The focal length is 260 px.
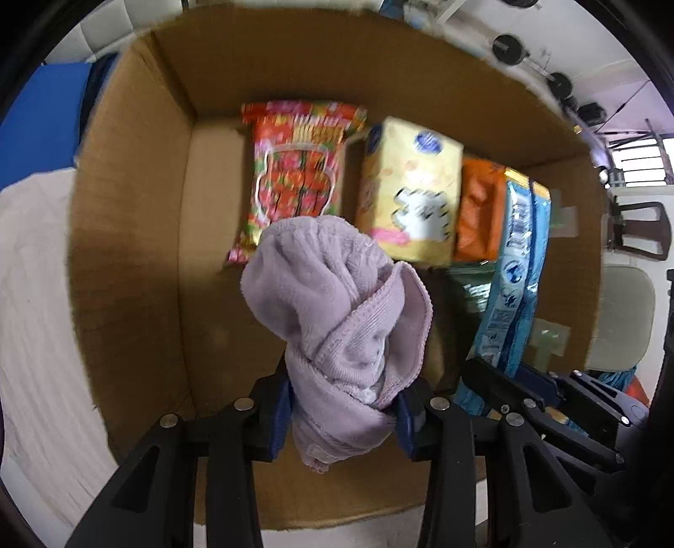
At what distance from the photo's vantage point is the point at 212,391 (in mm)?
180

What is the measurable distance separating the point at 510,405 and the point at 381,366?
5.8 cm

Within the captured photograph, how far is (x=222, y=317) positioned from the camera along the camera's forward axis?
173mm

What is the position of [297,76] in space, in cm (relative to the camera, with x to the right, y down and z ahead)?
(-2.7, -14.3, 12.7)

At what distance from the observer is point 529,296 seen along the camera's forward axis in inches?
4.48

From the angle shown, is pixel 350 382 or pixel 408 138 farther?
pixel 408 138

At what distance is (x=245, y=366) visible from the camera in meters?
0.182

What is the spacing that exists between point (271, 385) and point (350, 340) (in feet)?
0.113

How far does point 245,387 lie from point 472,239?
20.5 centimetres

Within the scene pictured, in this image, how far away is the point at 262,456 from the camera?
63 millimetres

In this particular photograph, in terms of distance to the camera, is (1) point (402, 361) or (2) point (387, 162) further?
(2) point (387, 162)

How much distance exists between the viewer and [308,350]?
7.8 centimetres

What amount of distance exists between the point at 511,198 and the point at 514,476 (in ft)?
0.410

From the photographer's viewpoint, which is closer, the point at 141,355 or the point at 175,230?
the point at 141,355

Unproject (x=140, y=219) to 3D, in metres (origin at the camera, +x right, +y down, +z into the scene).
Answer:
(-0.115, -0.042, 0.115)

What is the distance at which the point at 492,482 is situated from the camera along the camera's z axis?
2.09 inches

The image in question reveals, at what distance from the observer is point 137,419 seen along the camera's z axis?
4.04 inches

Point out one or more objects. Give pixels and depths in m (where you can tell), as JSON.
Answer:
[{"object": "bunched lilac terry cloth", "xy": [337, 304], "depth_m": 0.076}, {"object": "red floral-patterned packet", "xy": [295, 169]}, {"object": "open brown cardboard box", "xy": [127, 236], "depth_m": 0.104}]
